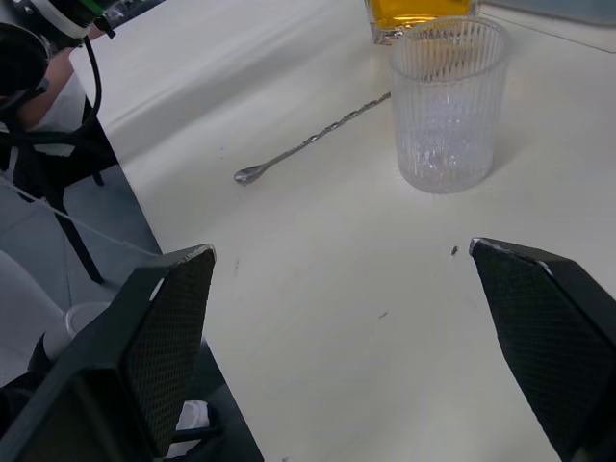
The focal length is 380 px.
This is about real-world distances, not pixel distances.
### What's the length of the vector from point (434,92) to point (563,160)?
roughly 4.9 inches

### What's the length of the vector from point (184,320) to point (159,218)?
roughly 10.3 inches

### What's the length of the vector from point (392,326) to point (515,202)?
roughly 4.7 inches

